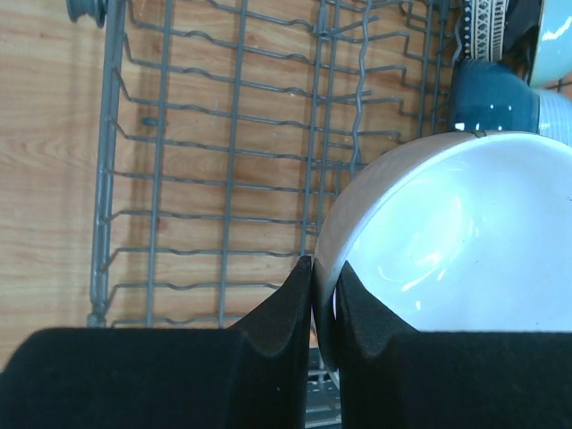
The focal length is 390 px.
Q: Compute the depth of pixel column 349, row 79 in camera coordinates.
A: about 36.4 centimetres
Q: I'd like the distance from the camera to pixel column 147, row 135.
A: about 32.1 centimetres
Q: Okay, pixel column 559, row 244 versus pixel column 13, row 164: which one's closer to the camera?
A: pixel column 559, row 244
Q: I'm trying to figure out how much farther back pixel column 510, row 63 is than pixel column 260, row 318. Any idea?
A: about 25.5 centimetres
Q: For this image, determine the depth of pixel column 19, row 315.
A: about 30.7 centimetres
Q: how far between pixel column 147, row 135 and pixel column 19, row 315
A: about 16.5 centimetres
